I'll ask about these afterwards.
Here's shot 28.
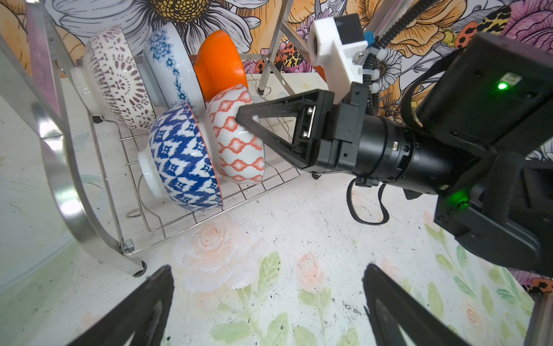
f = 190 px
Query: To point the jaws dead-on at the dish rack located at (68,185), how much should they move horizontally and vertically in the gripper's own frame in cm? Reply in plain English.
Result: Before approaching the dish rack located at (68,185), the arm must first move 12cm to the left and 2cm up.
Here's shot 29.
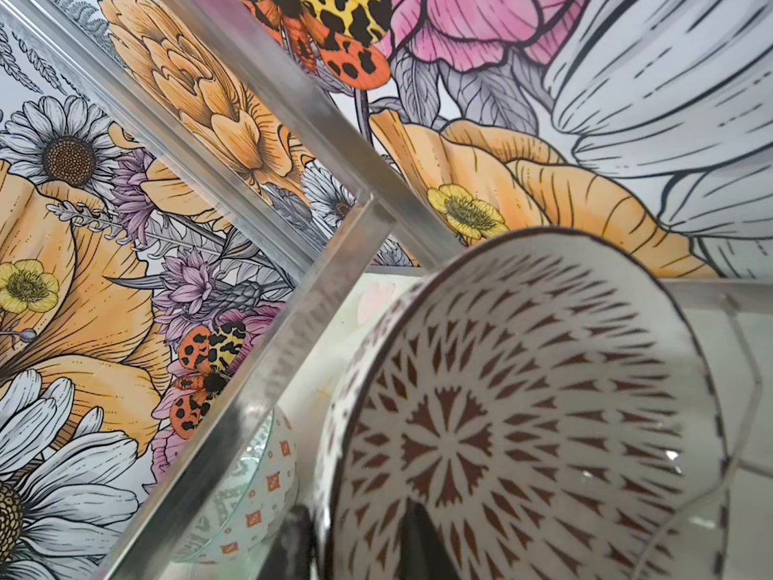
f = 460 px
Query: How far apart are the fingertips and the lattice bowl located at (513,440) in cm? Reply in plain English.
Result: The lattice bowl located at (513,440) lies roughly 7cm from the fingertips.
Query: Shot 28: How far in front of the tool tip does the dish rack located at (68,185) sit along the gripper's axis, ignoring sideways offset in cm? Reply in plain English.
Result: Depth-wise, along the approach, the dish rack located at (68,185) lies in front of the fingers by 4cm.
